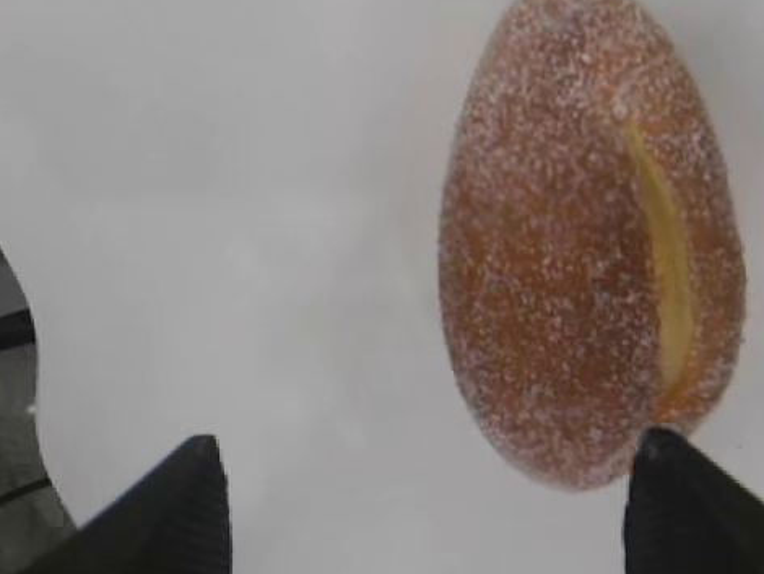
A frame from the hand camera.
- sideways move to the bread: 0.031 m right
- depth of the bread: 0.146 m
